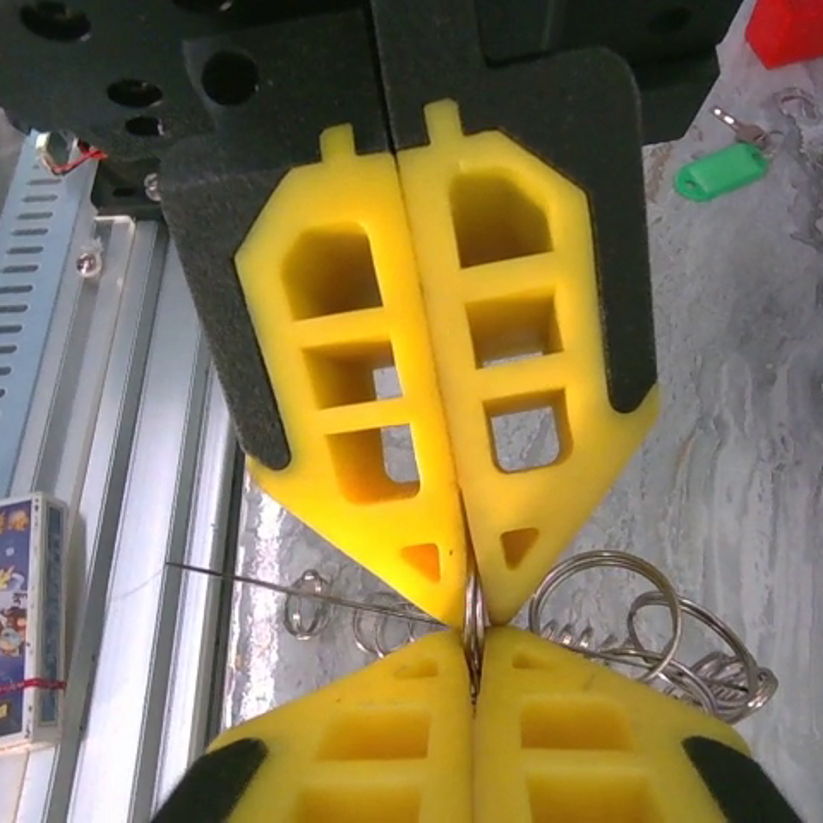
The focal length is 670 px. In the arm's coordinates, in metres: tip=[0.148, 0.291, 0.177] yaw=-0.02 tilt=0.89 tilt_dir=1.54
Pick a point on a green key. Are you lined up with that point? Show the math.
Green key: pixel (732, 167)
Going straight down, the gripper lands at: (469, 707)
Offset right in the image ≈ 0.134 m
Offset up in the image ≈ 0.243 m
Image right, in the arm's axes = (cos(yaw), sin(yaw)) = (cos(-0.02), sin(-0.02)) = (1.000, -0.020)
Image up, in the arm's axes = (-sin(yaw), cos(yaw)) = (0.020, 1.000)
Move = offset right · image right + offset up · image up = 0.134 · (1.000, -0.020) + 0.243 · (0.020, 1.000) = (0.139, 0.240) m
Target = tip + move = (0.148, 0.291) + (0.139, 0.240) = (0.287, 0.531) m
Length of the move = √(0.139² + 0.240²) = 0.277 m
Lined up (within 0.02 m)? 0.277 ≥ 0.02, so no
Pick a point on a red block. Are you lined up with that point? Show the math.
Red block: pixel (791, 30)
Going straight down, the gripper lands at: (469, 707)
Offset right in the image ≈ 0.170 m
Offset up in the image ≈ 0.314 m
Image right, in the arm's axes = (cos(yaw), sin(yaw)) = (cos(-0.02), sin(-0.02)) = (1.000, -0.020)
Image up, in the arm's axes = (-sin(yaw), cos(yaw)) = (0.020, 1.000)
Move = offset right · image right + offset up · image up = 0.170 · (1.000, -0.020) + 0.314 · (0.020, 1.000) = (0.176, 0.311) m
Target = tip + move = (0.148, 0.291) + (0.176, 0.311) = (0.324, 0.602) m
Length of the move = √(0.176² + 0.311²) = 0.357 m
Lined up (within 0.02 m)? 0.357 ≥ 0.02, so no
